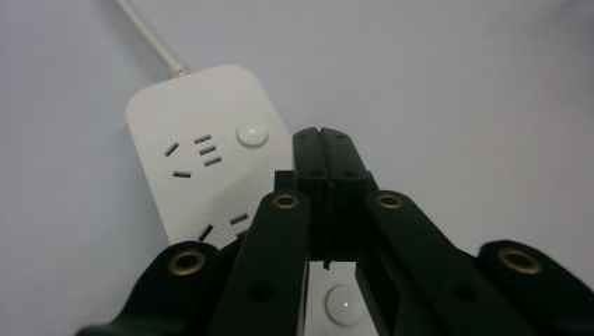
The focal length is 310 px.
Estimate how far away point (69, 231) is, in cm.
14.6
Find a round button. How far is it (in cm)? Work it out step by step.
Position in the image: (252, 133)
Edge pixels: (237, 135), (268, 135)
Size in pixels = 268 − 237 = 31 px
True size ≈ 1.5 cm
Depth = focal length × true size ÷ size in pixels = 310 × 1.5 ÷ 31 = 15.0 cm
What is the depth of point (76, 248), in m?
0.143
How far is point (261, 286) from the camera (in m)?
0.054
